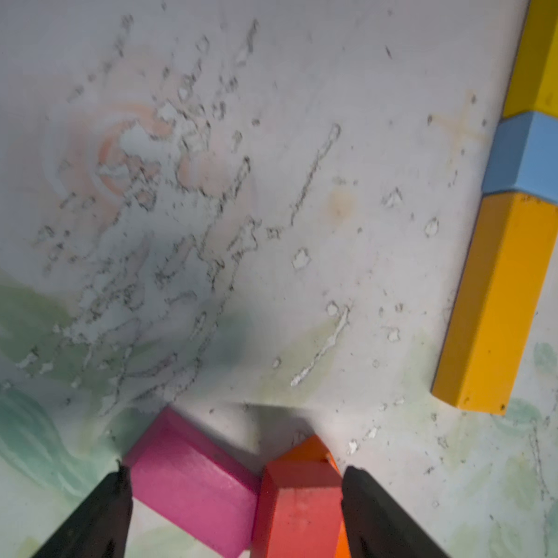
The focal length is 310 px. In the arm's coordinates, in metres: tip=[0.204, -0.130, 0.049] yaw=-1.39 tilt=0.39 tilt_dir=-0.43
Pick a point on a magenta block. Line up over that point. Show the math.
Magenta block: pixel (190, 488)
Going straight down, the gripper lands at: (217, 410)
Gap right in the image ≈ -0.012 m
Gap up in the image ≈ -0.022 m
Image right, in the arm's axes = (cos(yaw), sin(yaw)) = (cos(-1.39), sin(-1.39)) = (0.180, -0.984)
Image up, in the arm's axes = (-sin(yaw), cos(yaw)) = (0.984, 0.180)
Move = gap right × image right + gap up × image up = -0.012 × (0.180, -0.984) + (-0.022) × (0.984, 0.180) = (-0.024, 0.008) m
Goal = tip + move = (0.204, -0.130) + (-0.024, 0.008) = (0.180, -0.122) m
Distance to move = √((-0.024)² + 0.008²) = 0.025 m
Already lined up (within 0.02 m)? 0.025 ≥ 0.02, so no
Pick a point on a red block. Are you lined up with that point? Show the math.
Red block: pixel (297, 502)
Going straight down, the gripper lands at: (217, 410)
Gap right in the image ≈ 0.026 m
Gap up in the image ≈ -0.025 m
Image right, in the arm's axes = (cos(yaw), sin(yaw)) = (cos(-1.39), sin(-1.39)) = (0.180, -0.984)
Image up, in the arm's axes = (-sin(yaw), cos(yaw)) = (0.984, 0.180)
Move = gap right × image right + gap up × image up = 0.026 × (0.180, -0.984) + (-0.025) × (0.984, 0.180) = (-0.020, -0.030) m
Goal = tip + move = (0.204, -0.130) + (-0.020, -0.030) = (0.184, -0.160) m
Distance to move = √((-0.020)² + (-0.030)²) = 0.036 m
Lined up (within 0.02 m)? 0.036 ≥ 0.02, so no
